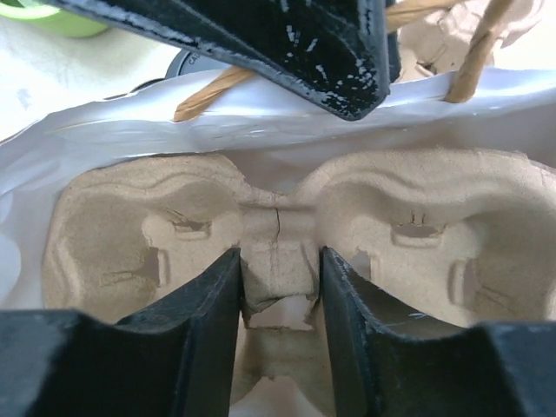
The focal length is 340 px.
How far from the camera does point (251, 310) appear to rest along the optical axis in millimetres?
129

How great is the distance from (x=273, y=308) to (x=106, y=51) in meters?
0.356

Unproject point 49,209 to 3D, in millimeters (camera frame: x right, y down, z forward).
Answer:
(-98, -2, 141)

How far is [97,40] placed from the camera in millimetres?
356

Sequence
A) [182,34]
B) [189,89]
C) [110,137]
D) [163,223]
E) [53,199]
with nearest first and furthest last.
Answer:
[182,34], [189,89], [110,137], [53,199], [163,223]

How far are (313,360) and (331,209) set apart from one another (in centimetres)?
5.9

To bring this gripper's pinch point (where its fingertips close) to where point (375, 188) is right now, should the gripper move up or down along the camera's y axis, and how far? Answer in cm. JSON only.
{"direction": "up", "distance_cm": 2.8}

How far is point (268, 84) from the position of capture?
0.305 ft

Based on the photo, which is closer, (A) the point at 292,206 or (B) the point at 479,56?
(B) the point at 479,56

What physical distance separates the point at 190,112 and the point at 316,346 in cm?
9.4

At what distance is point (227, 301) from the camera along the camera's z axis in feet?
0.328

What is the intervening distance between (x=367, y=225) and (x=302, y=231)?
4.0 cm

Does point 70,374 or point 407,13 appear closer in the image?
point 70,374

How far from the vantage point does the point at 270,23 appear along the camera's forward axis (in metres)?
0.063

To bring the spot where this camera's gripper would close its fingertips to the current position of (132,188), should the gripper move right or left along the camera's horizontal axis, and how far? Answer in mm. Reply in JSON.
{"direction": "left", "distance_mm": 61}

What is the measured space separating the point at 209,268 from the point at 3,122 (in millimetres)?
380

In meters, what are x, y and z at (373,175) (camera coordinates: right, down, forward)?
(0.034, -0.015, 0.131)

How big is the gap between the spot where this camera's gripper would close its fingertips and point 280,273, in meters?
0.025

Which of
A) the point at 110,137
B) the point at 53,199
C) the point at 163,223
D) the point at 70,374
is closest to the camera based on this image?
the point at 70,374

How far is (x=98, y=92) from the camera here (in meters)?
0.355

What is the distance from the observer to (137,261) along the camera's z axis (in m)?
0.164

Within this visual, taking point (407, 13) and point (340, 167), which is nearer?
point (407, 13)

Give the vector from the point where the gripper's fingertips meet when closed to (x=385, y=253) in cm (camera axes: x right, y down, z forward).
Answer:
(4.8, 0.0, 0.8)

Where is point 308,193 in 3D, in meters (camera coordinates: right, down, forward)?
(0.009, -0.008, 0.130)

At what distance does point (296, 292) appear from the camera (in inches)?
4.89

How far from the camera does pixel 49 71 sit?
0.356 m

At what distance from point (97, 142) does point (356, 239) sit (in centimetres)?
11.2
